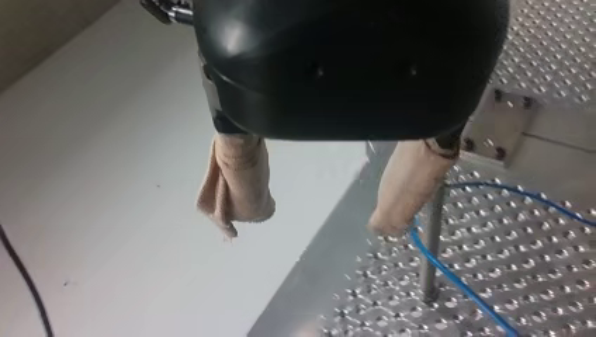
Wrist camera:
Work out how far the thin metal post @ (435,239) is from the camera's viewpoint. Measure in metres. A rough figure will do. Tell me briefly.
Maybe 0.3 meters.

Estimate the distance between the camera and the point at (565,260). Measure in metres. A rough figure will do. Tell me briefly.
Depth: 0.3 meters.

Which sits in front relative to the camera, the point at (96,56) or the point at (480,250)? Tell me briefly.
The point at (480,250), by the look of it.

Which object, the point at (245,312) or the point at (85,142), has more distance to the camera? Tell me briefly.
The farther one is the point at (85,142).

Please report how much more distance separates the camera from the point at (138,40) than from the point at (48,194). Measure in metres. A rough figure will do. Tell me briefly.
Around 0.5 meters, I think.

